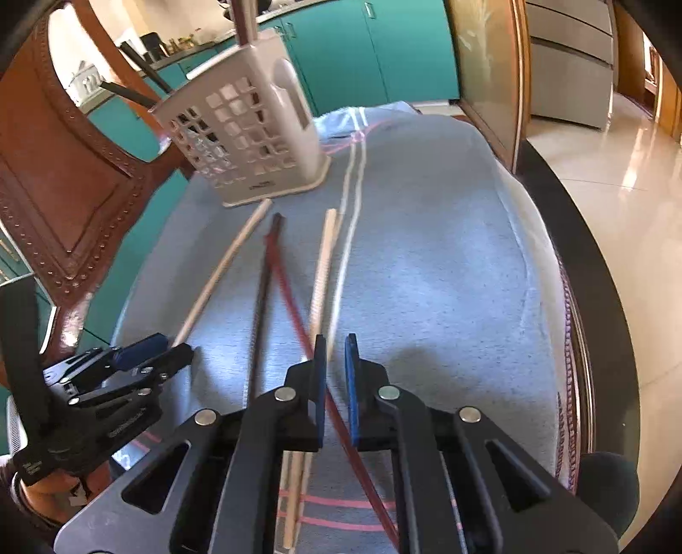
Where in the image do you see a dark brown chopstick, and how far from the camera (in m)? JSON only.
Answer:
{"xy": [263, 289], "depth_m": 0.192}

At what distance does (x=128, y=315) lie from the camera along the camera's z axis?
210 millimetres

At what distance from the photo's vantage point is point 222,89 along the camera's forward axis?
159mm

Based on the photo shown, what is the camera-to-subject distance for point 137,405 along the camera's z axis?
94 mm

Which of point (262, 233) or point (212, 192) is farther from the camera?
point (212, 192)

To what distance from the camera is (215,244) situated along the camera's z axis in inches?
9.78

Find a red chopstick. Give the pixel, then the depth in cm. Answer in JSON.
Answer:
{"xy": [290, 298], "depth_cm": 17.9}

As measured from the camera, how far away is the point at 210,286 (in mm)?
214

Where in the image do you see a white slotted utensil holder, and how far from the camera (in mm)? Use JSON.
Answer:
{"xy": [255, 169], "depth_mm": 237}

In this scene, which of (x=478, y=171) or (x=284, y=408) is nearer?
(x=284, y=408)

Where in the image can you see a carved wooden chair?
[63,191]

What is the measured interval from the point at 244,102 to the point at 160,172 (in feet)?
0.61

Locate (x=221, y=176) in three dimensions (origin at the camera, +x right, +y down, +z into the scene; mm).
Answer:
(-126, -108, 250)

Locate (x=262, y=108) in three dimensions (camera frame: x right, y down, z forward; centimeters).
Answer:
(-6.2, -13.8, 17.7)

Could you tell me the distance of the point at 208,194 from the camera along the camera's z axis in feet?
0.98

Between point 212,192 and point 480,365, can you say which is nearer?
point 480,365

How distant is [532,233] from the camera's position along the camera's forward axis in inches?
5.62

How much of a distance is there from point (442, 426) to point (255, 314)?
14.6 centimetres

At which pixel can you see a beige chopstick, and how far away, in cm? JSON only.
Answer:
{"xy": [222, 265], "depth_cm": 22.5}

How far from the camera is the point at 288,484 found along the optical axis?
0.11 m

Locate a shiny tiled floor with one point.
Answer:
(618, 191)

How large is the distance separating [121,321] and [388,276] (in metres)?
0.27

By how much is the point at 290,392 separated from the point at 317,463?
0.07 meters
